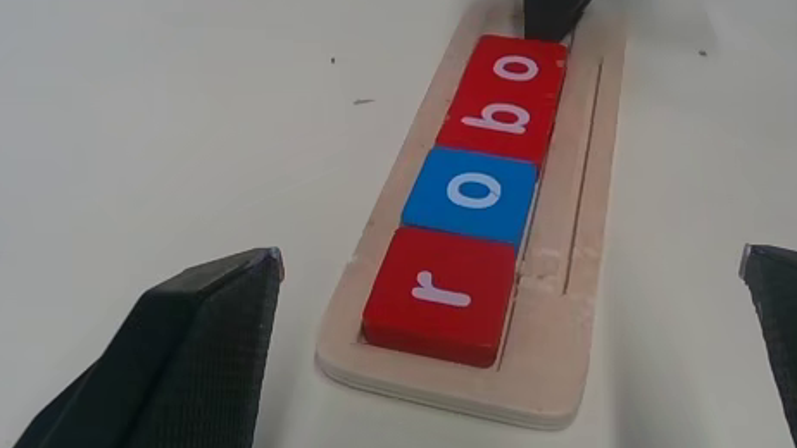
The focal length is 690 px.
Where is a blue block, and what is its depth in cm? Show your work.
Location: (471, 195)
Opposite edges: (417, 181), (528, 208)
Span in pixels = √((528 - 417)² + (208 - 181)²) = 114 px
Physical span ≈ 3.0 cm
Depth = focal length × physical span / span in pixels = 690 × 3.0 / 114 = 18.2 cm
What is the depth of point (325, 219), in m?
0.19
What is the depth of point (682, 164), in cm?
21.1
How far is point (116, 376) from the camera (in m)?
0.07
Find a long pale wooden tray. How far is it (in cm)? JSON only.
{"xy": [533, 386], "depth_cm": 15.0}
